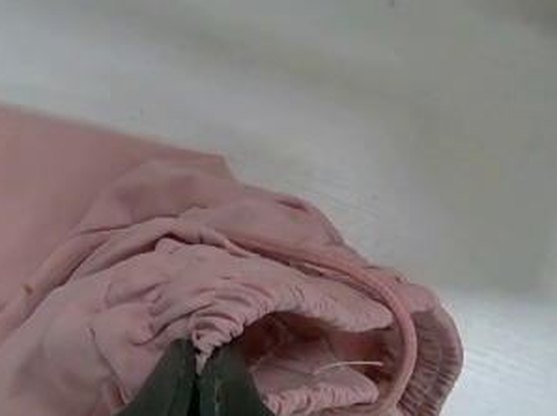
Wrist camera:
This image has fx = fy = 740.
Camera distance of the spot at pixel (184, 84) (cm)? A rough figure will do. I'd estimate 43 centimeters.
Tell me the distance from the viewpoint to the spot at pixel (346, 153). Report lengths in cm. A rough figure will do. The spot at pixel (346, 153) sits about 43 centimeters away.
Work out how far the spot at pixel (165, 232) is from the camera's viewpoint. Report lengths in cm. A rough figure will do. 20 centimeters, roughly.
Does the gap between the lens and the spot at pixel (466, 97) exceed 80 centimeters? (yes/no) no
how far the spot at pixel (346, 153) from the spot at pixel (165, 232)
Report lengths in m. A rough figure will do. Somewhere around 0.25 meters.
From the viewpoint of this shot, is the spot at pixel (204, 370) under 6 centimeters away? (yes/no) no
